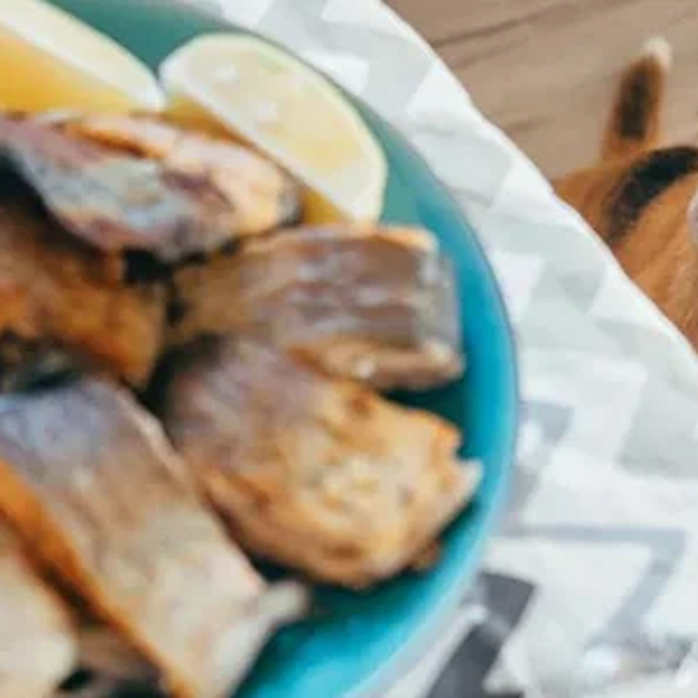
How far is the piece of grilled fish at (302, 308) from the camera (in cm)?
52.4
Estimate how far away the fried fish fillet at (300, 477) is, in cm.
49.4
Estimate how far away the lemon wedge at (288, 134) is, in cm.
57.6
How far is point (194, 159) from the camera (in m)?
0.542
